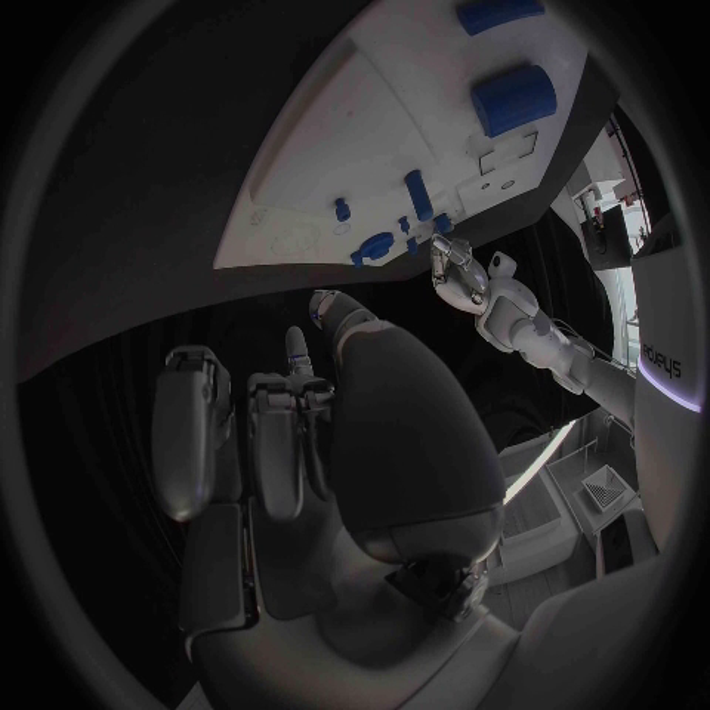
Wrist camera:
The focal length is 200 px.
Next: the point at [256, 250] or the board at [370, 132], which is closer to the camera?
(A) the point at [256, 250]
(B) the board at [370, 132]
B
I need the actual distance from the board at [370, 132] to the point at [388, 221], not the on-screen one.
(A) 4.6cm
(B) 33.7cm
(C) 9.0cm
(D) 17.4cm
D
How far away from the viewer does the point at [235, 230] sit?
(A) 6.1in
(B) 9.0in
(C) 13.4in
A
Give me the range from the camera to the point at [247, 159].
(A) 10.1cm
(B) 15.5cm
A
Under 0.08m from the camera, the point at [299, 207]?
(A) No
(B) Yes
A
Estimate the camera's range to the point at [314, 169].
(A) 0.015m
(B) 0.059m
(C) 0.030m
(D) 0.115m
D
